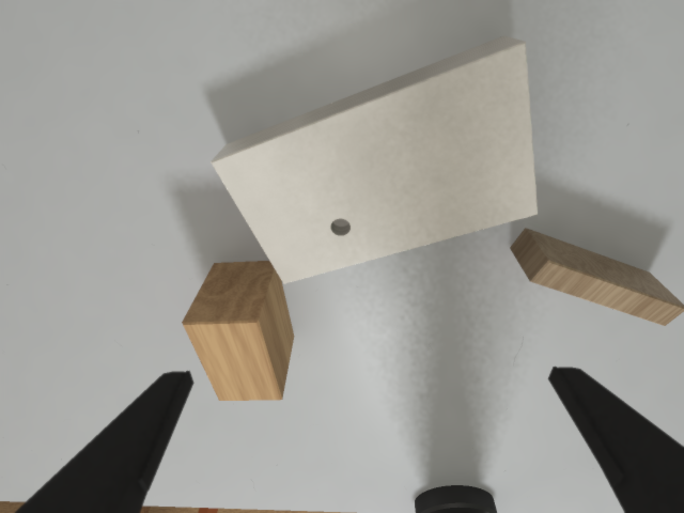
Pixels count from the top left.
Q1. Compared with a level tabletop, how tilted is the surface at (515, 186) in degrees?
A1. About 0°

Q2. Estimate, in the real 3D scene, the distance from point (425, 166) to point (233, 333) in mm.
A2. About 126 mm

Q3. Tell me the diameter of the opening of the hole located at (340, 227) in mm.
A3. About 10 mm

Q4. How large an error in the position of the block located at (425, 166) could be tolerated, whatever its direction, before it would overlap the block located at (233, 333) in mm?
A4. About 8 mm

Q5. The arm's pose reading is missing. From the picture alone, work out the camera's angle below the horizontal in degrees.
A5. About 54°

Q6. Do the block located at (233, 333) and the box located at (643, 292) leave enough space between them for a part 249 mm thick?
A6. Nope

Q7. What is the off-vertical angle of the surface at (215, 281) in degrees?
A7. About 0°

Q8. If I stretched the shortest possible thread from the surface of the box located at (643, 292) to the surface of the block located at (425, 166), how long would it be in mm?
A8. About 23 mm

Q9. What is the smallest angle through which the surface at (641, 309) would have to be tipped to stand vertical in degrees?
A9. About 90°

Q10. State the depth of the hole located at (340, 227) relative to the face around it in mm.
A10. About 9 mm

